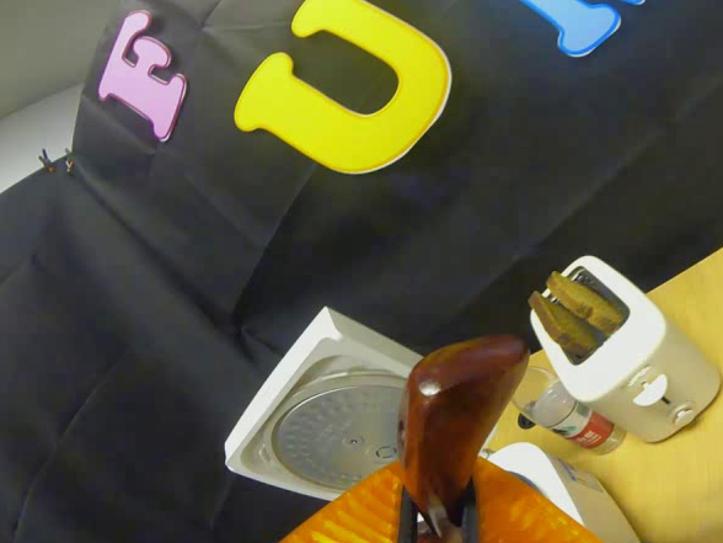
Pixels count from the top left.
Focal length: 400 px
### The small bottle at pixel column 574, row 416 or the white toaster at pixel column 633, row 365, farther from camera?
The small bottle

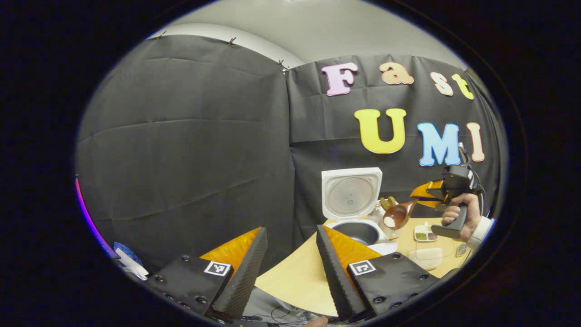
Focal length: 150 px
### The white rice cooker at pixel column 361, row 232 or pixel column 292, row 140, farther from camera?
Pixel column 292, row 140

